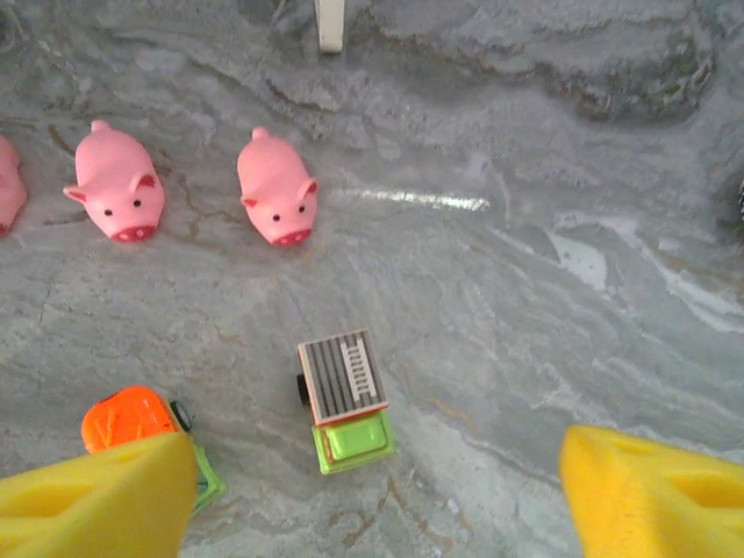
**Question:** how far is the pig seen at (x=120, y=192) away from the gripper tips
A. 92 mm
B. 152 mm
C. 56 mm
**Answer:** B

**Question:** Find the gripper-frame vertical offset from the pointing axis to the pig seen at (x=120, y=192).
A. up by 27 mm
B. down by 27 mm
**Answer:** A

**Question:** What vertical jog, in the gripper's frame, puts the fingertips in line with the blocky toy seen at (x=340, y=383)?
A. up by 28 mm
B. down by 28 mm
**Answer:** B

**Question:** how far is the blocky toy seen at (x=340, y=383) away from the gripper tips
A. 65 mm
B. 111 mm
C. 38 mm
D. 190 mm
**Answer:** A

